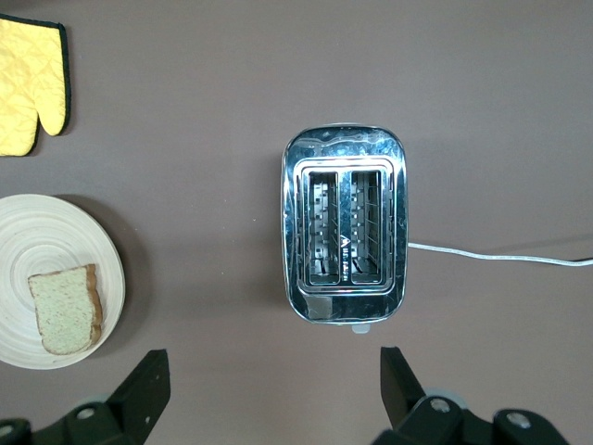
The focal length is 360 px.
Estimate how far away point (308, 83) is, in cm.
59.9
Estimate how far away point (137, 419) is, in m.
0.120
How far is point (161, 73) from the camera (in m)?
0.604
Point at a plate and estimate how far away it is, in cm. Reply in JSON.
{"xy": [48, 235], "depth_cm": 61.6}
